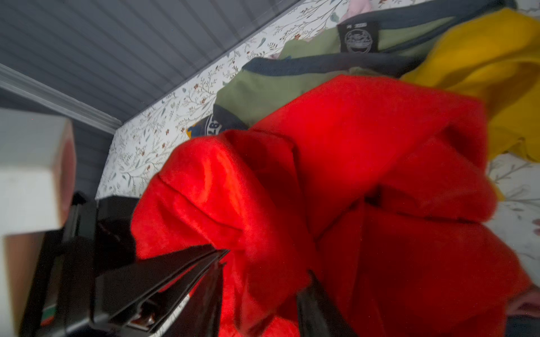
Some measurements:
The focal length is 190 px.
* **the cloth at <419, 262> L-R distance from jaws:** 8.3 cm right
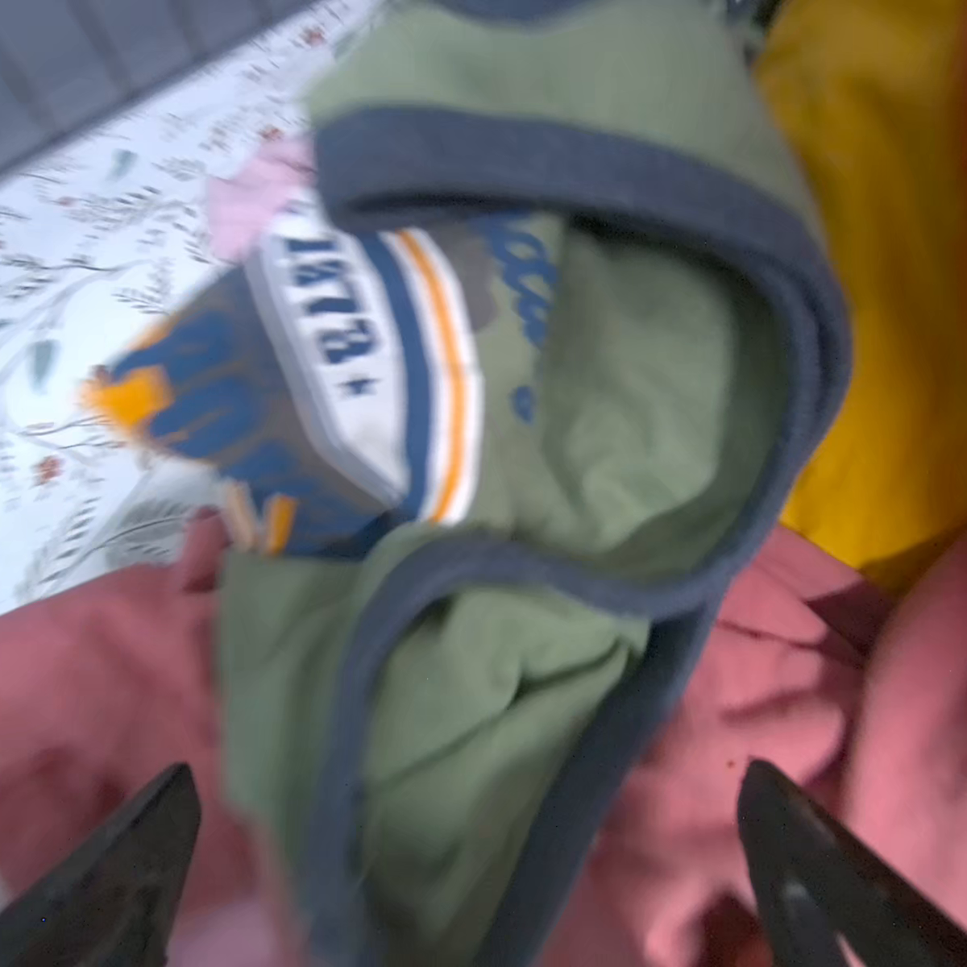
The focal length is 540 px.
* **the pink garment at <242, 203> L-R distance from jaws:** 11.5 cm left
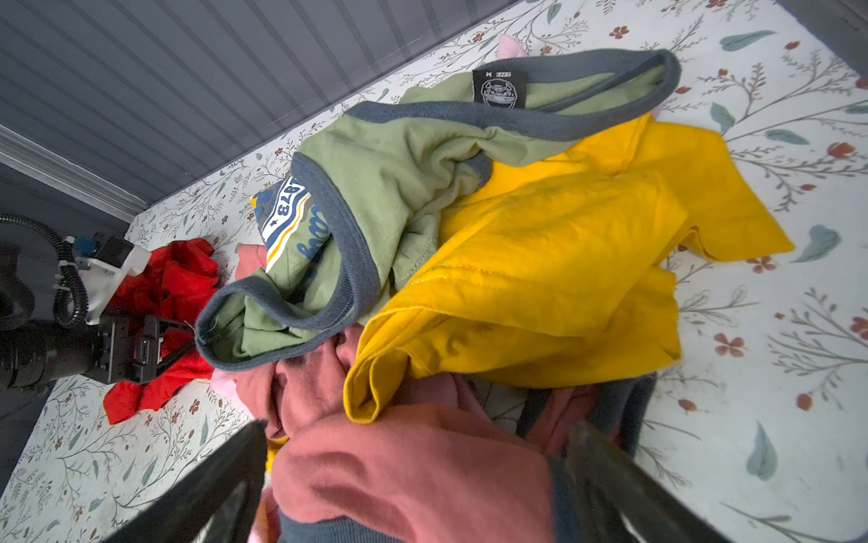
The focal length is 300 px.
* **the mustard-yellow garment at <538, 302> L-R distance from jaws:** 5.8 cm right
